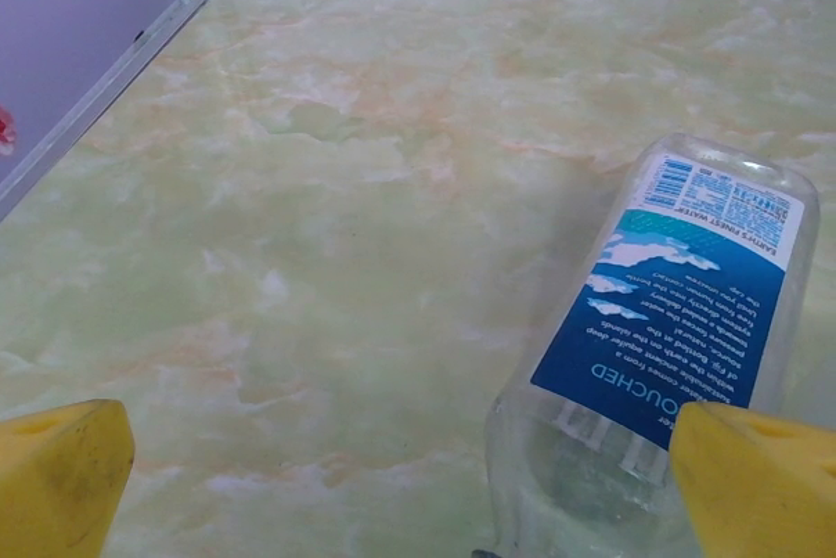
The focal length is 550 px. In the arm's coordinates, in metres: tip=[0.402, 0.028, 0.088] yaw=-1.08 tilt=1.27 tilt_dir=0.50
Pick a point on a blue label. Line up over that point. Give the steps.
Blue label: pixel (670, 323)
Spot straight below the gripper: (410, 517)
Error right in the image ≈ 0.060 m
Error up in the image ≈ 0.026 m
Image right, in the arm's axes = (cos(yaw), sin(yaw)) = (cos(-1.08), sin(-1.08)) = (0.471, -0.882)
Image up, in the arm's axes = (-sin(yaw), cos(yaw)) = (0.882, 0.471)
Move = error right · image right + error up · image up = 0.060 · (0.471, -0.882) + 0.026 · (0.882, 0.471) = (0.051, -0.041) m
Goal = tip + move = (0.402, 0.028) + (0.051, -0.041) = (0.453, -0.013) m
Length of the move = √(0.051² + (-0.041)²) = 0.065 m
Lined up already (within 0.02 m)? 0.065 ≥ 0.02, so no
